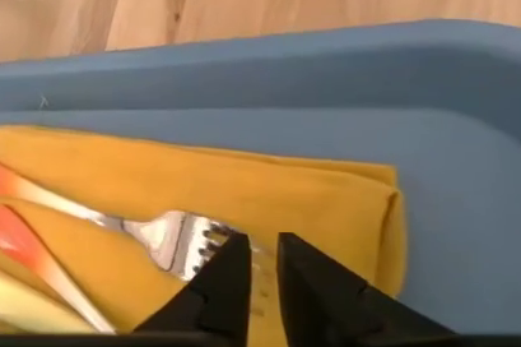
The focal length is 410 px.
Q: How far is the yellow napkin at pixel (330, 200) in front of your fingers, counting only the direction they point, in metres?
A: 0.023 m
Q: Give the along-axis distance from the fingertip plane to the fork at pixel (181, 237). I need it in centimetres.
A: 4.4 cm
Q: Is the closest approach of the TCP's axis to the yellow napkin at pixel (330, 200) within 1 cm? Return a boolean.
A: false
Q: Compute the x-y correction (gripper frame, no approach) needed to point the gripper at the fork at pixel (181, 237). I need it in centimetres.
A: 2.6 cm left, 2.1 cm down
